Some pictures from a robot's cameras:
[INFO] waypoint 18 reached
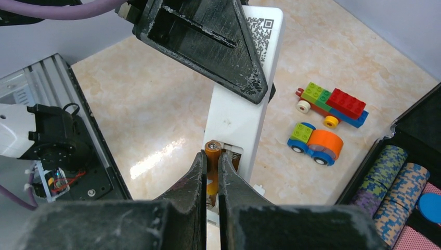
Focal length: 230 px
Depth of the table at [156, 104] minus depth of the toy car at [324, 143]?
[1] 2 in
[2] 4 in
2
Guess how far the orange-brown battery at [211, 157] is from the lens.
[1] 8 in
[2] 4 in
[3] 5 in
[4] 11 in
3
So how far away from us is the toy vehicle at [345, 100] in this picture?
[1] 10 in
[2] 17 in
2
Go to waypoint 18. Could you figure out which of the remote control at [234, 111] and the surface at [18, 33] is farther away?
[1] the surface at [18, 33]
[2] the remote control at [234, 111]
1
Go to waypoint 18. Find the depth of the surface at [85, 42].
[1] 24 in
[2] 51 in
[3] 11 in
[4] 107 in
1
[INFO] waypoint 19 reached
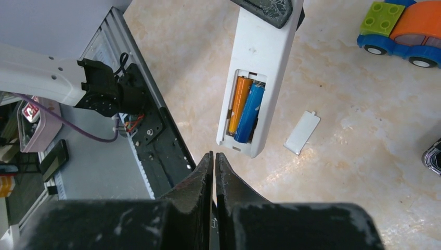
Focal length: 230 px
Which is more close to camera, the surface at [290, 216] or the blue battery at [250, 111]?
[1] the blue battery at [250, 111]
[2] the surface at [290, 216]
2
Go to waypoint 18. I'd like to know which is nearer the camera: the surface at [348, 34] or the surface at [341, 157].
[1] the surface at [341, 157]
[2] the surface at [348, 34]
1
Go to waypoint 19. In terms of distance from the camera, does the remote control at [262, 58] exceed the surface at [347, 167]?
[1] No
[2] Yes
1
